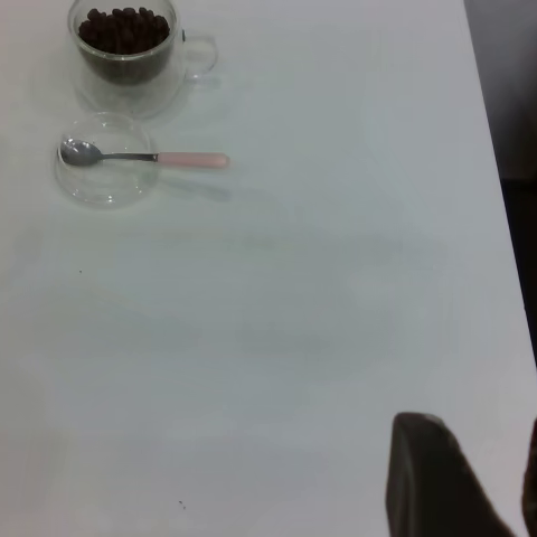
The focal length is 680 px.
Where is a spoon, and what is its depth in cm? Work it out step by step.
Pixel: (77, 151)
Edges: (59, 151), (225, 167)
Size in pixels = √((225 − 59)² + (167 − 151)²) = 167 px
Physical size ≈ 13.6 cm
Distance from the camera = focal length × physical size ÷ size in pixels = 680 × 13.6 ÷ 167 = 55.4 cm
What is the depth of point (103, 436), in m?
0.454
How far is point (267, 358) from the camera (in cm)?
48.5
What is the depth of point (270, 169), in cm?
56.2
